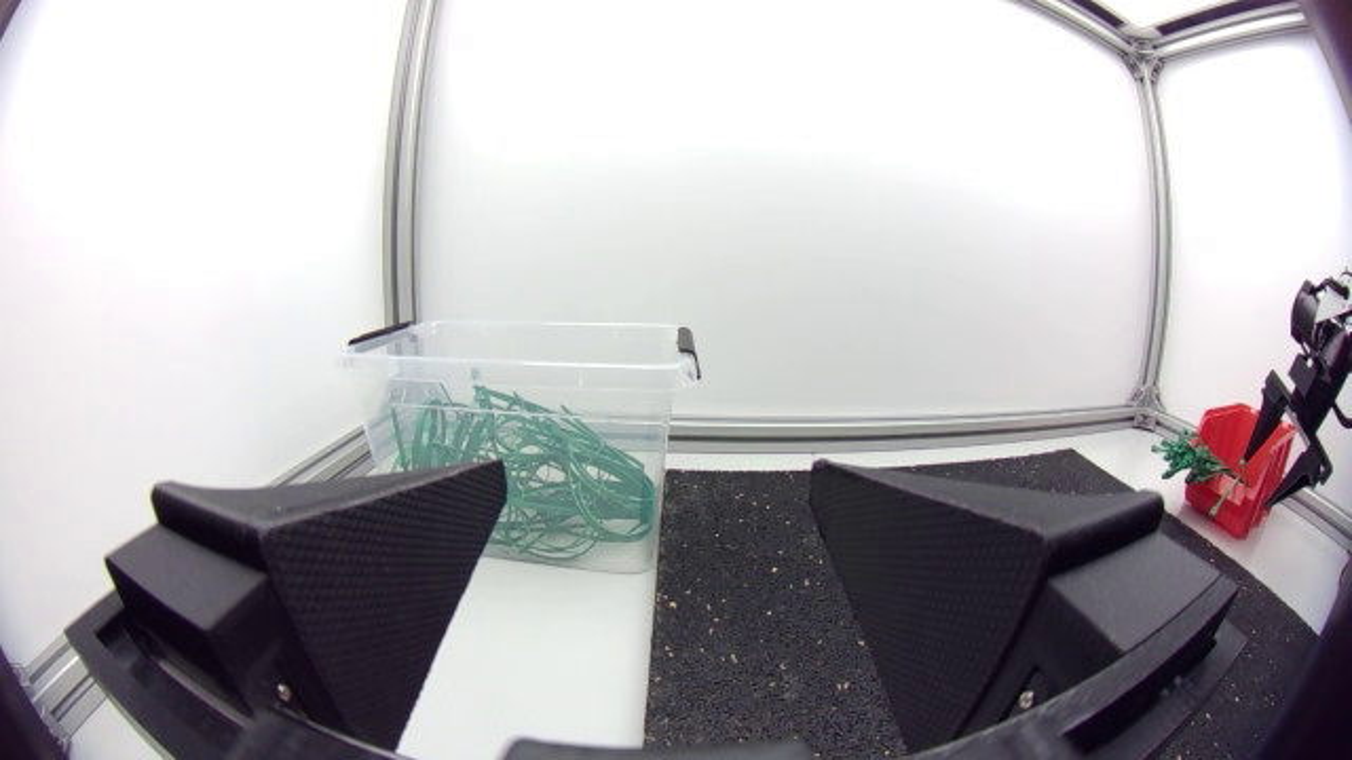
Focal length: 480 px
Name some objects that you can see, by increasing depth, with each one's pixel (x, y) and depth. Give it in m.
black speckled mat: [757, 636], 0.264 m
clear plastic bin: [577, 416], 0.312 m
green cable: [571, 490], 0.330 m

